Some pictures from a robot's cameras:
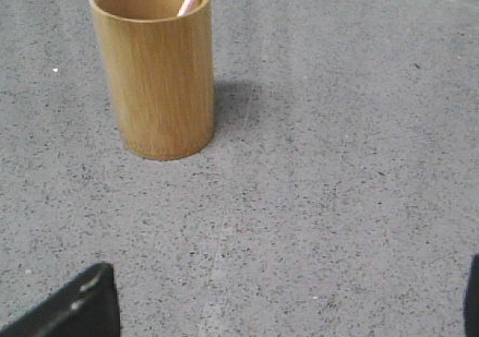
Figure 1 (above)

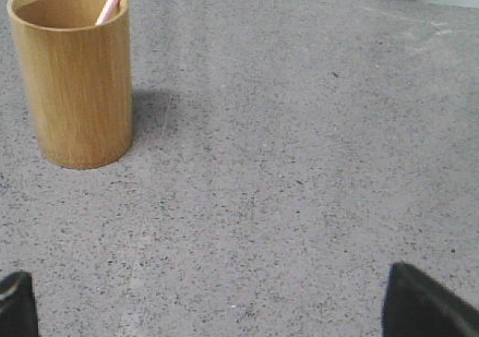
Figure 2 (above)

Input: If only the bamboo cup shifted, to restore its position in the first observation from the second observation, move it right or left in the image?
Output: Right
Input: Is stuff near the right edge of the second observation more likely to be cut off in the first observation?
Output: Yes
